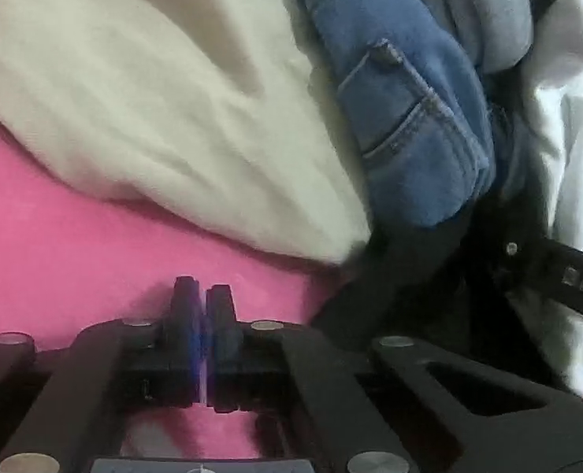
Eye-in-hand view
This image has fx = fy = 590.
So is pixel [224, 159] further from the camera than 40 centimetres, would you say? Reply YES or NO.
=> NO
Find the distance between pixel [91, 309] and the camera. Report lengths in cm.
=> around 13.6 centimetres
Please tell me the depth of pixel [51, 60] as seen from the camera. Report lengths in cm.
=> around 15.2 centimetres
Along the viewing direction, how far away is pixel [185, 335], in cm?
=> around 11.0 centimetres
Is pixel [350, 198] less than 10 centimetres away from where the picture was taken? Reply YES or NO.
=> NO
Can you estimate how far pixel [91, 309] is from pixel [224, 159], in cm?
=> around 6.5 centimetres
